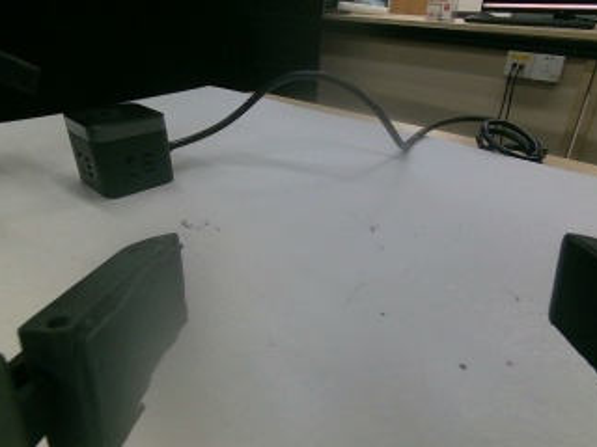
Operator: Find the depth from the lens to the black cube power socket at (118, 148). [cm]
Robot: Its depth is about 31.1 centimeters.
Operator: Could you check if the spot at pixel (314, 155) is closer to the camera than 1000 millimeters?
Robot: yep
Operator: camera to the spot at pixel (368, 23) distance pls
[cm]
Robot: 159.2 centimeters from the camera.
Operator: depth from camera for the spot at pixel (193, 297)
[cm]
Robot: It's about 22.2 centimeters away.
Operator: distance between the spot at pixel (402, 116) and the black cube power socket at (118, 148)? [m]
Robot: They're about 1.505 meters apart.
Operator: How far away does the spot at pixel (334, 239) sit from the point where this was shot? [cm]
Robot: It's 26.9 centimeters away.
